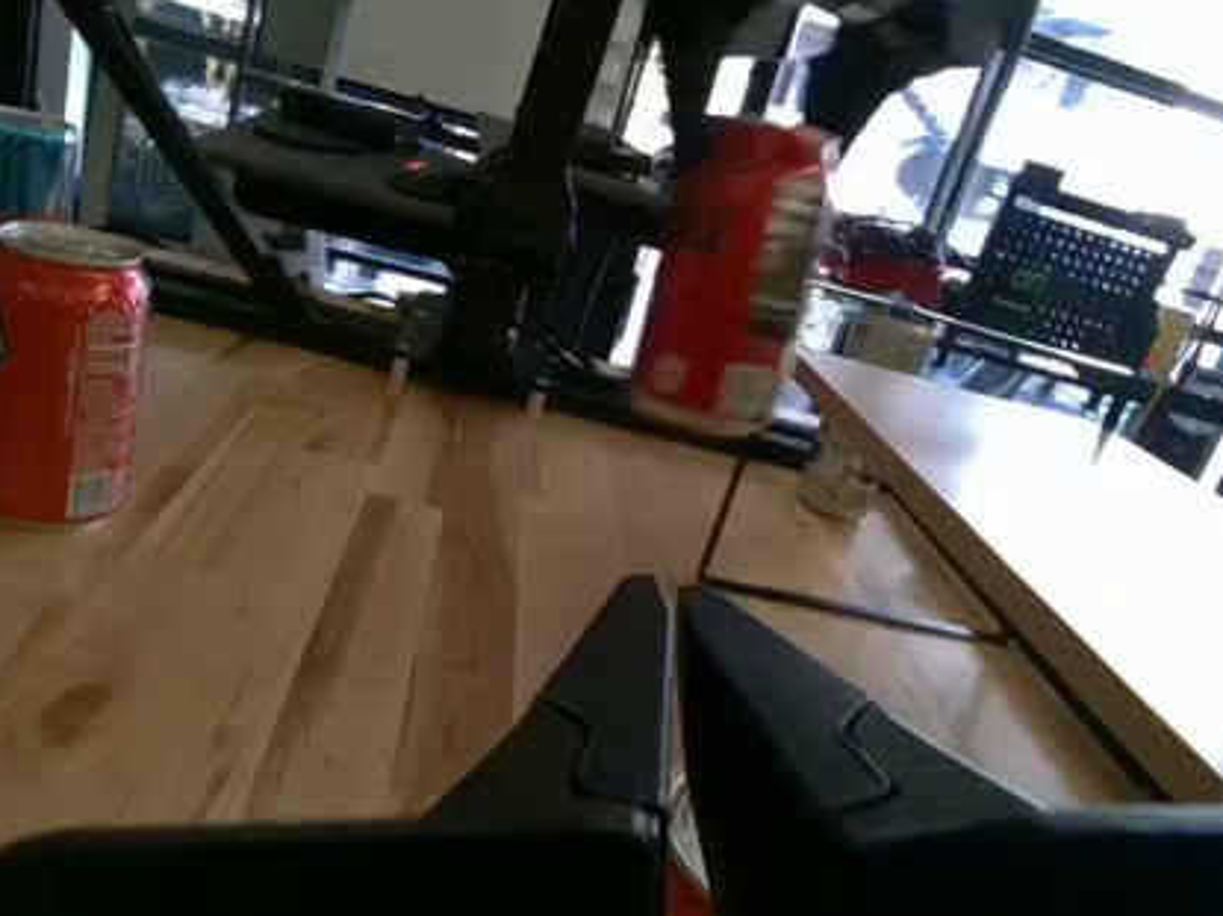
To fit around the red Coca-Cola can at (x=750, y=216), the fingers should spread 5.7 centimeters.
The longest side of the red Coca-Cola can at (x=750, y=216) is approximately 12.3 centimeters.
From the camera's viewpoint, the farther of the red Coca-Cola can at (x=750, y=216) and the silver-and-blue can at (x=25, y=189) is the silver-and-blue can.
